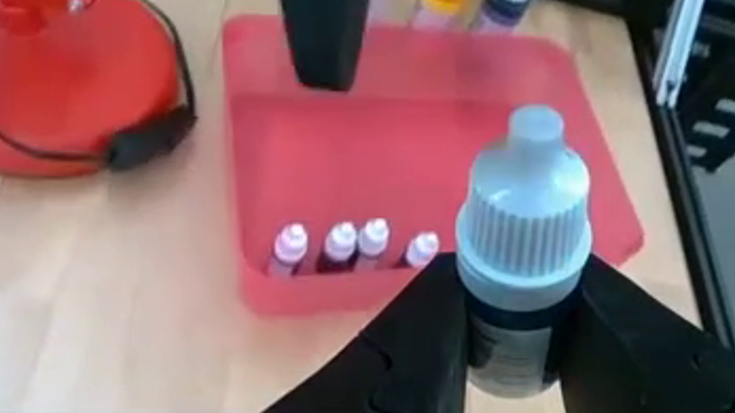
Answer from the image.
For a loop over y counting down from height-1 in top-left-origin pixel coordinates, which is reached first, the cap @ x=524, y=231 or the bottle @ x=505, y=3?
the cap
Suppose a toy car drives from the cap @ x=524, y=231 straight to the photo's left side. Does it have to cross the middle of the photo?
yes
